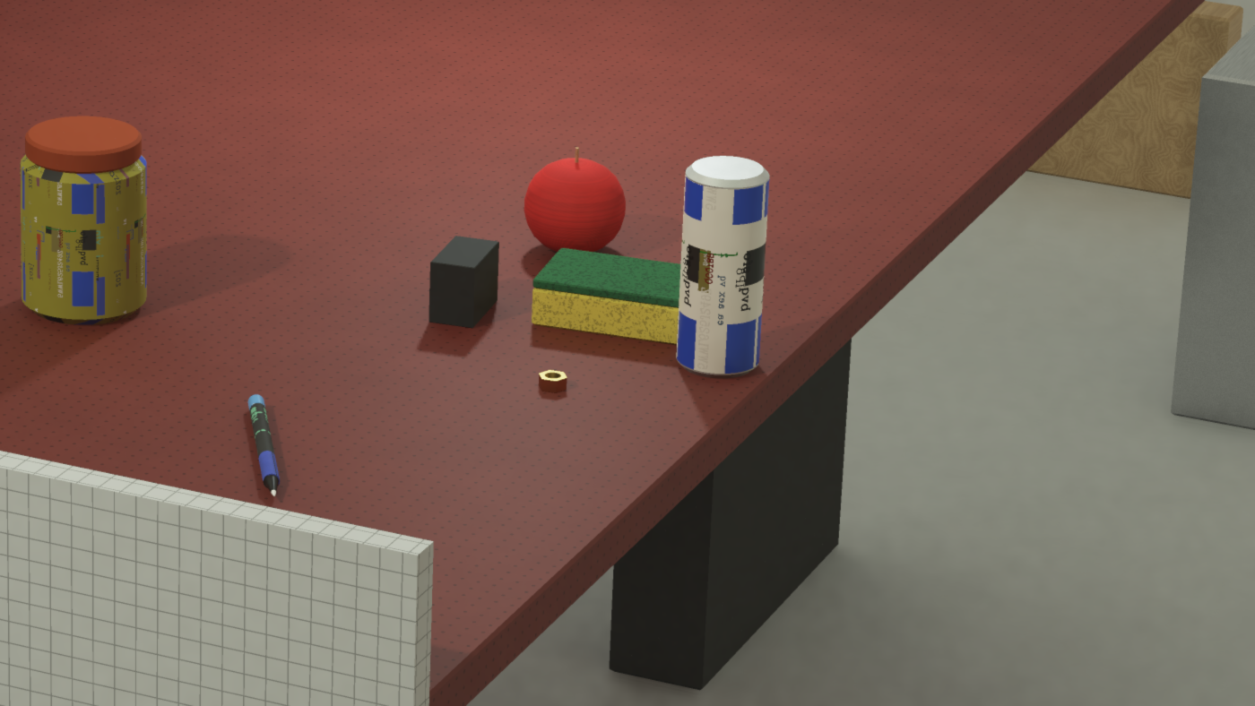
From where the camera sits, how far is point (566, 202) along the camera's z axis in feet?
9.845

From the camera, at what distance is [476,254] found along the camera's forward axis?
9.543 feet

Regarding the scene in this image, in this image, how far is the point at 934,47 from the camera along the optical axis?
350.6 cm

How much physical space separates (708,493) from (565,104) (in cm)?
115.5

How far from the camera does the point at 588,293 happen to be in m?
2.891

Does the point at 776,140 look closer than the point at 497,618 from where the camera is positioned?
No

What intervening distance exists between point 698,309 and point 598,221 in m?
0.205

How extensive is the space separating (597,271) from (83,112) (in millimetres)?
534

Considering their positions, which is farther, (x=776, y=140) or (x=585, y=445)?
(x=776, y=140)

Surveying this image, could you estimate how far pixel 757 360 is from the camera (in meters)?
2.850

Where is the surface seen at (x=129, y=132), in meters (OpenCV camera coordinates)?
(-0.320, -0.142, 2.874)

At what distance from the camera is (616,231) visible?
9.924 feet

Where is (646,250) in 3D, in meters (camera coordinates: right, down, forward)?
(0.013, -0.070, 3.052)

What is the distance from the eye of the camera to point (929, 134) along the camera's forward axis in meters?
3.307

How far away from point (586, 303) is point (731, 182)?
15.8cm

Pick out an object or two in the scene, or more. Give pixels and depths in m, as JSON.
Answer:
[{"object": "jar", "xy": [83, 220], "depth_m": 2.847}, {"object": "pen", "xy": [263, 443], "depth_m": 2.685}]

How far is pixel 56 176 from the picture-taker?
2841mm
